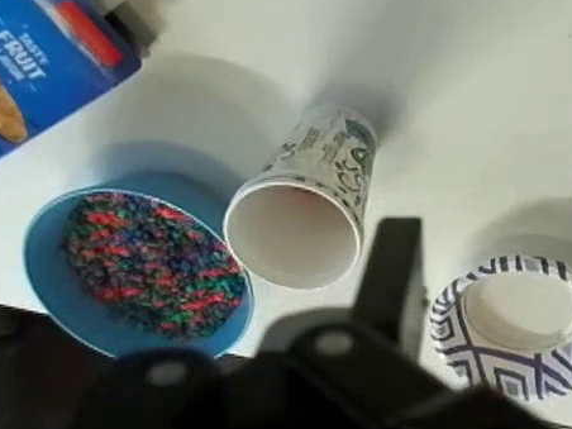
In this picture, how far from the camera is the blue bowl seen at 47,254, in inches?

About 30.5 inches.

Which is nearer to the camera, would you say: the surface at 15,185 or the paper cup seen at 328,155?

The paper cup seen at 328,155 is nearer the lens.

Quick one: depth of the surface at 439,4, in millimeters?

It's 615 millimeters away.

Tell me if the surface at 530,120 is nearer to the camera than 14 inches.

No.

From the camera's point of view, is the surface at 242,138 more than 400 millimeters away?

Yes.

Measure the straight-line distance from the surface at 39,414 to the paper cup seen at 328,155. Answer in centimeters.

Approximately 104.4 centimeters.

